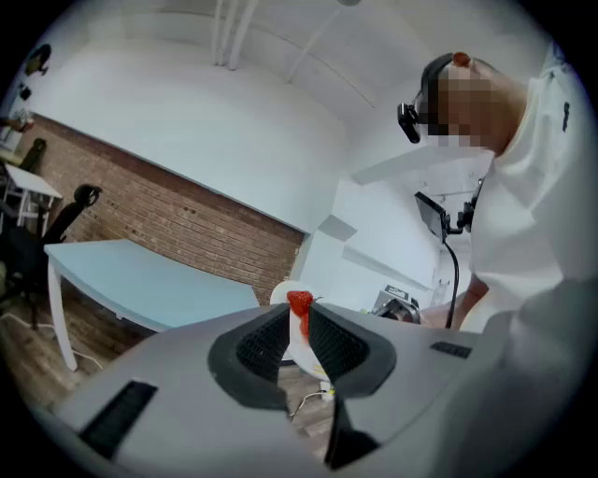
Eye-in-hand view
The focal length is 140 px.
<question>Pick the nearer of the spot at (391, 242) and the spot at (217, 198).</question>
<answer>Between the spot at (391, 242) and the spot at (217, 198), the one closer to the camera is the spot at (217, 198).</answer>
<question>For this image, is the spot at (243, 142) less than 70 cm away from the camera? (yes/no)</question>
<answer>no</answer>
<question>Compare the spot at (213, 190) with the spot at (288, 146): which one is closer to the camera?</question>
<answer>Of the spot at (213, 190) and the spot at (288, 146), the shallower in depth is the spot at (213, 190).</answer>
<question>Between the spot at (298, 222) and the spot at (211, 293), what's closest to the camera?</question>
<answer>Between the spot at (298, 222) and the spot at (211, 293), the lens is nearest to the spot at (211, 293).</answer>
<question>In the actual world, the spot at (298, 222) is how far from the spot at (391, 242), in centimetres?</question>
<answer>The 3D distance between the spot at (298, 222) and the spot at (391, 242) comes to 186.8 cm.</answer>
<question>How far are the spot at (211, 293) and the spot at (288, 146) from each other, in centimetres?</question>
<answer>A straight line from the spot at (211, 293) to the spot at (288, 146) would be 142.3 cm long.</answer>
